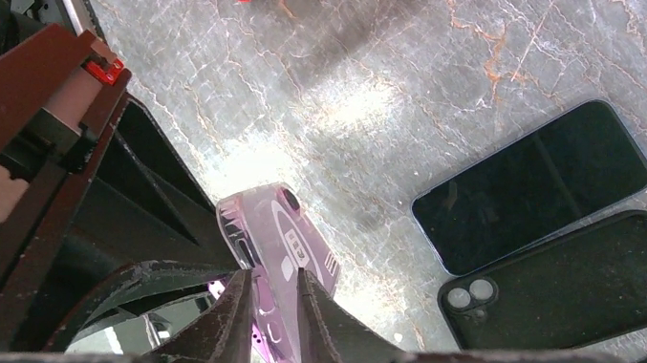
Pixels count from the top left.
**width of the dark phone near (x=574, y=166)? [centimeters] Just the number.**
6.9

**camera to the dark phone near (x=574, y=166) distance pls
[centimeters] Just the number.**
28.3

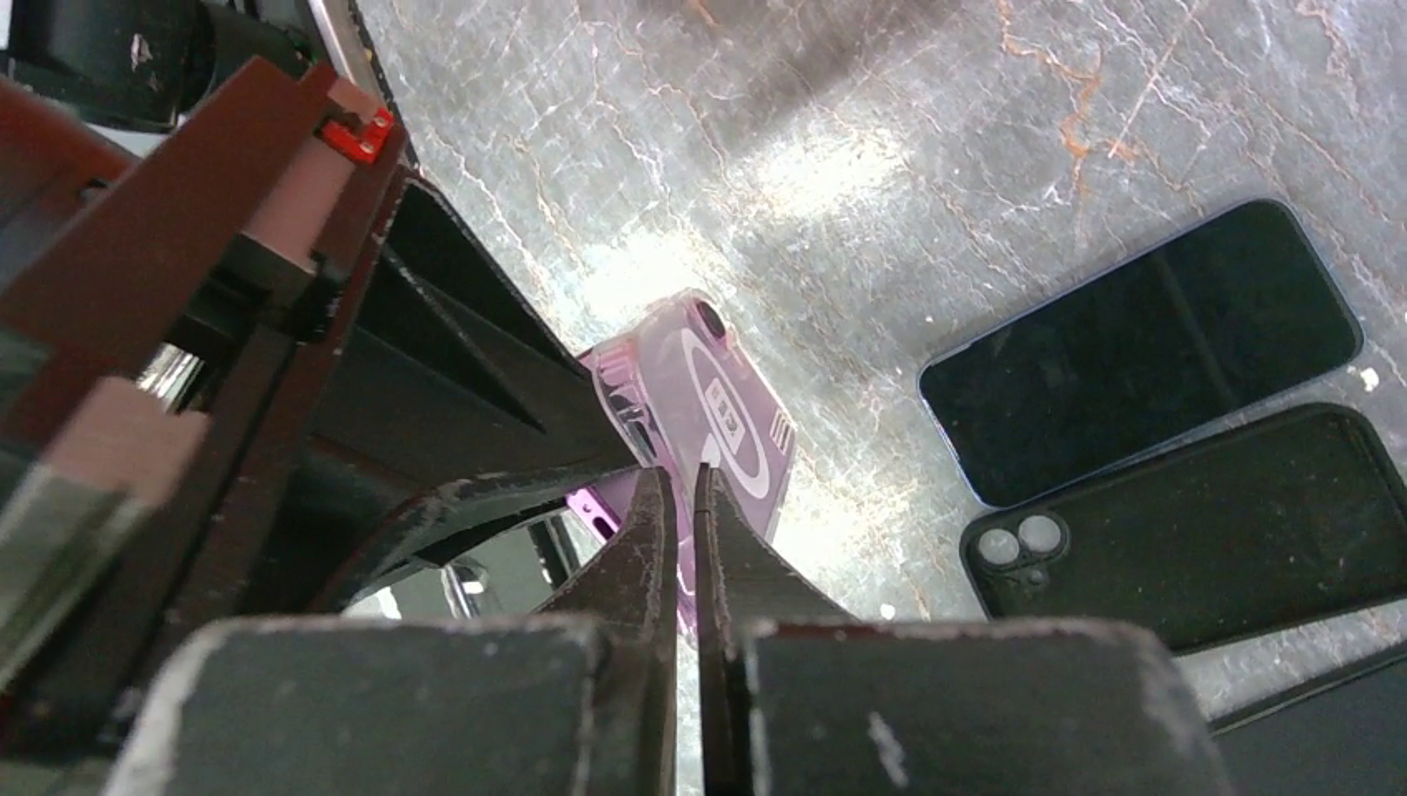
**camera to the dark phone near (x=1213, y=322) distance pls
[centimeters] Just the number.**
26.8

